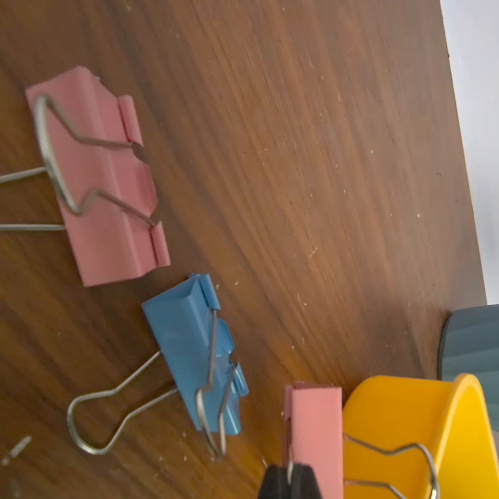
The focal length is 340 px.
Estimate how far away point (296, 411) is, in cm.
12.0
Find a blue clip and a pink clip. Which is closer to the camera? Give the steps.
Blue clip: at (193, 337), depth ≈ 11.3 cm
Pink clip: at (103, 183), depth ≈ 9.2 cm
Comparison: 9.2 < 11.3
Closer: pink clip
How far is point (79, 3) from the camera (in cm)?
10.1
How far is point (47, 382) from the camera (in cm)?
9.7
